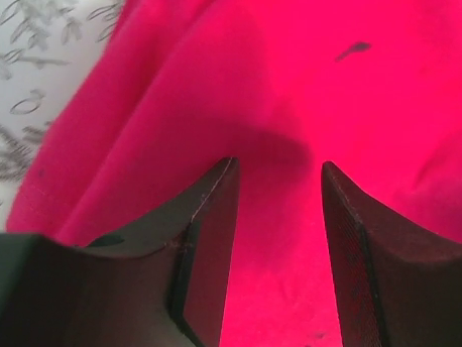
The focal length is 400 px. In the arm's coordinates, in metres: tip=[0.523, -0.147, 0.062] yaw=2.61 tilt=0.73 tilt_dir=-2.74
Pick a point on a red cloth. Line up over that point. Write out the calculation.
Red cloth: at (312, 26)
Where the gripper would land: (270, 163)
Error right in the image ≈ 0.016 m
Error up in the image ≈ 0.051 m
Image right, in the arm's axes = (cos(yaw), sin(yaw)) = (cos(2.61), sin(2.61)) = (-0.862, 0.507)
Image up, in the arm's axes = (-sin(yaw), cos(yaw)) = (-0.507, -0.862)
Move = error right × image right + error up × image up = 0.016 × (-0.862, 0.507) + 0.051 × (-0.507, -0.862) = (-0.040, -0.036) m
Target = tip + move = (0.523, -0.147) + (-0.040, -0.036) = (0.483, -0.183) m
Distance to move = √((-0.040)² + (-0.036)²) = 0.054 m
Lined up before the move (within 0.02 m)? 0.054 ≥ 0.02, so no
